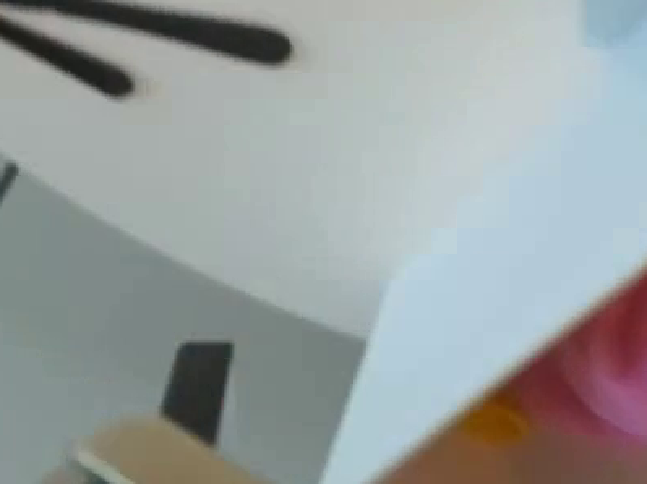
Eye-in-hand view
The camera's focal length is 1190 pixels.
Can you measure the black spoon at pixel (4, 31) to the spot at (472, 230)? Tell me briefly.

Best guess: 24.6 cm.

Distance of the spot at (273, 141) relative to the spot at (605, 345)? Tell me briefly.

Around 19.3 cm, point to point.

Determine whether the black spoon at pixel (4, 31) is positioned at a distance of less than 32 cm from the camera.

no

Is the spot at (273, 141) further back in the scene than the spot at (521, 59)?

yes

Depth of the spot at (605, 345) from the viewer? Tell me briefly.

Around 49.9 cm.

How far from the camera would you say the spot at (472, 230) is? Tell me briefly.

Roughly 54.9 cm from the viewpoint.

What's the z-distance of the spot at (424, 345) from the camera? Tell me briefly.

51.6 cm or so.

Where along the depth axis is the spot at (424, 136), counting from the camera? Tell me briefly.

Looks like 55.9 cm.

